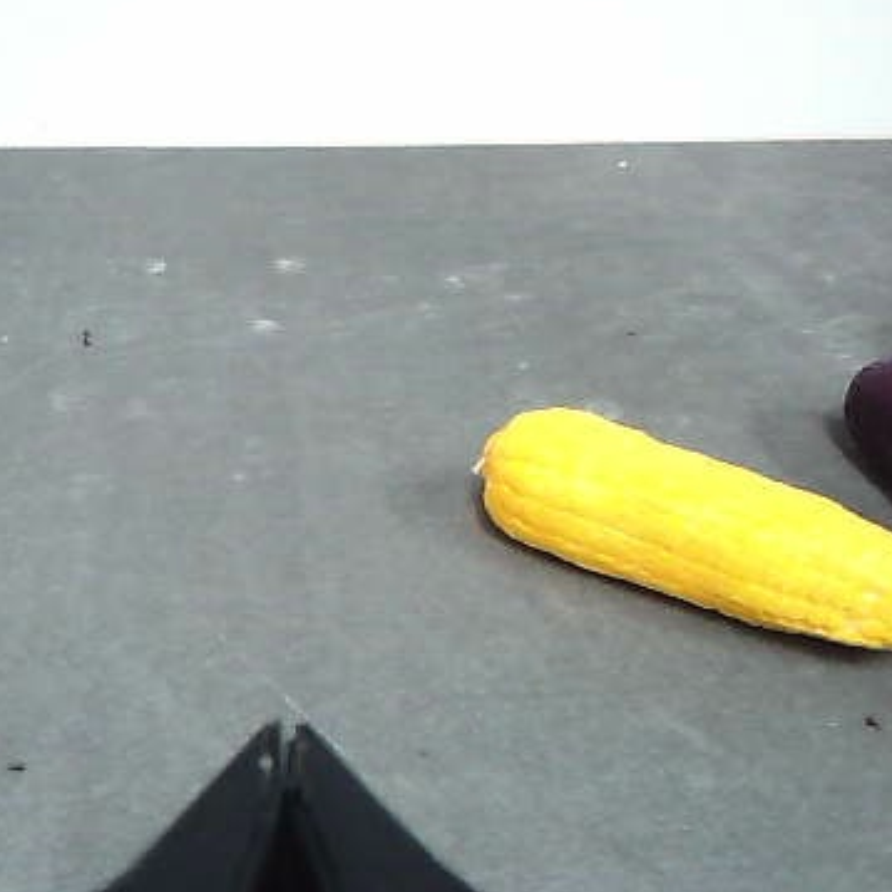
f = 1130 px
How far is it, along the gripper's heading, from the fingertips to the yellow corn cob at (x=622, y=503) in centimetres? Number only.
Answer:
19
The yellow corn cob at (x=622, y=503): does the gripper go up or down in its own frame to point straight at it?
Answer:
down
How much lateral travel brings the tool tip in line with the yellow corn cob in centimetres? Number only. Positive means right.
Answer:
+10
